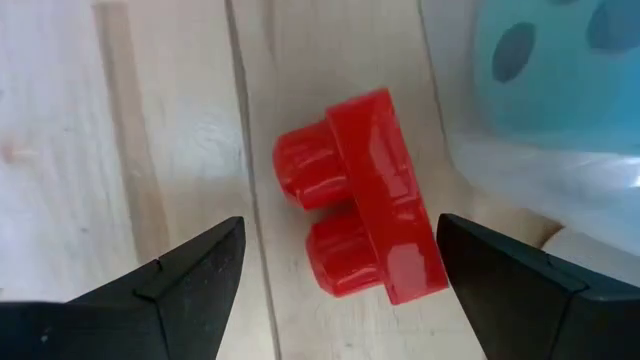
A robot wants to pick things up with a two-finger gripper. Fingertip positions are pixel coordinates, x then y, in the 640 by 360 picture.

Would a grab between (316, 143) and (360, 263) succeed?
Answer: No

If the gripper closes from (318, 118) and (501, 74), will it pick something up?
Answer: No

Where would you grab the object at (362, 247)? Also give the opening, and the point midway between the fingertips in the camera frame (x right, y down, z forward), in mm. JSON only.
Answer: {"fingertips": [[264, 231], [421, 171]], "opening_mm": 62, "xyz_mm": [9, 8, 119]}

